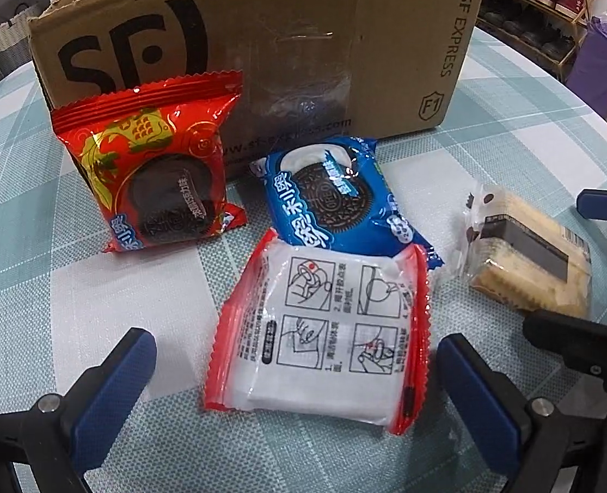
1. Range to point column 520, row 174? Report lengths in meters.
~0.217 m
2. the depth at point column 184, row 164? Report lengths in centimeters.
~13.1 cm
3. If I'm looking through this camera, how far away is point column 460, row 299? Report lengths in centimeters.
~15.8 cm
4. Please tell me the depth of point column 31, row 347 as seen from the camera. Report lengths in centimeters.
~13.0 cm
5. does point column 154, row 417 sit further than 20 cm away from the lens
no
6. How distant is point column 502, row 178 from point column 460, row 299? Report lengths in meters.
~0.116 m
